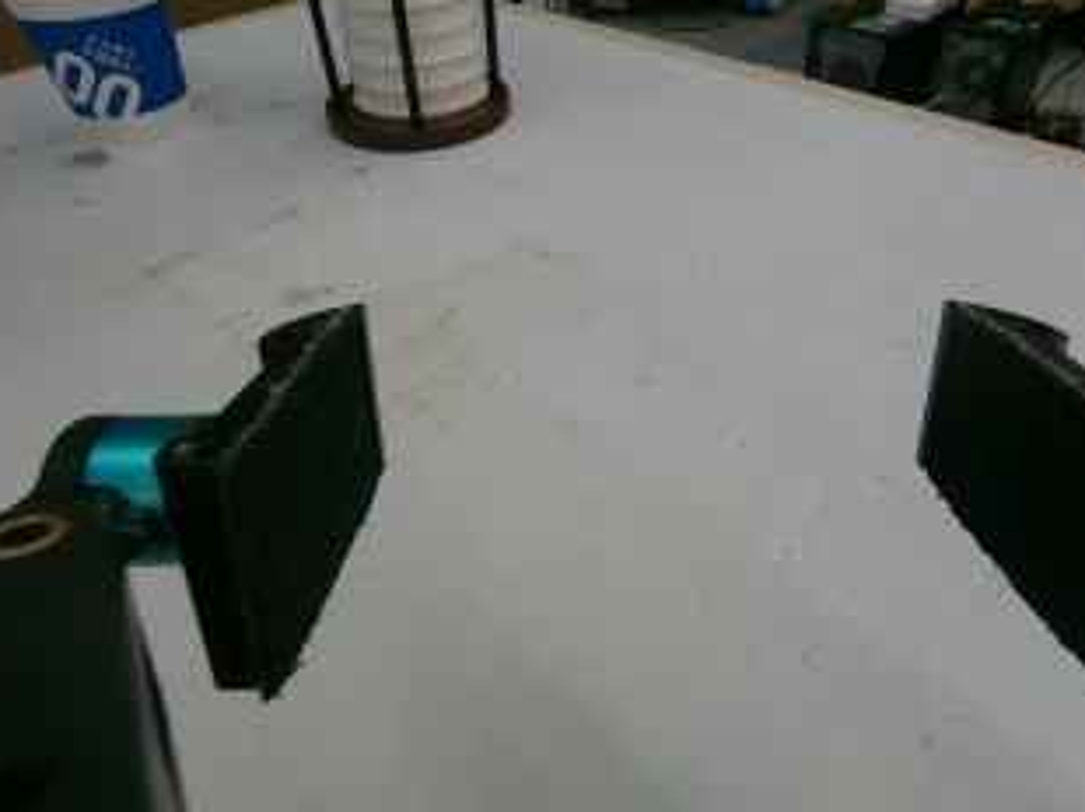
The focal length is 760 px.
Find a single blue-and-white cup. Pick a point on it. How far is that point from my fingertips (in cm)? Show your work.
Where the fingertips would meet: pixel (651, 435), depth ~ 11.2 cm
Single blue-and-white cup: pixel (96, 54), depth ~ 39.6 cm
Forward = object depth - fingertip depth = 39.6 - 11.2 = 28.4 cm
Right of the fingertips ~ -26.9 cm
Down from the fingertips ~ -18.3 cm
Distance = sqrt(forward**2 + right**2 + down**2) = sqrt(28.4**2 + (-26.9)**2 + (-18.3)**2) = 43.2 cm
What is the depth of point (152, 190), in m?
0.387
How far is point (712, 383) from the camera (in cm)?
26.7
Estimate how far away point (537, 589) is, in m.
0.206
